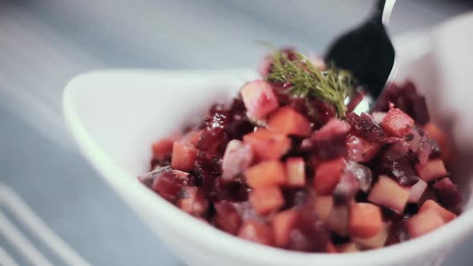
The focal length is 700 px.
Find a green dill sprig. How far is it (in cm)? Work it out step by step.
Location: (313, 80)
Endpoints: (273, 64), (348, 94)
Apparent span = √((348 - 273)² + (94 - 64)²) = 81 px
True span ≈ 2.6 cm
Depth = focal length × true span / apparent span = 700 × 2.6 / 81 = 22.5 cm
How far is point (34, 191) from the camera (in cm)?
27.4
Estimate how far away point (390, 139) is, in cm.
21.7
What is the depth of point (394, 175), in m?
0.21
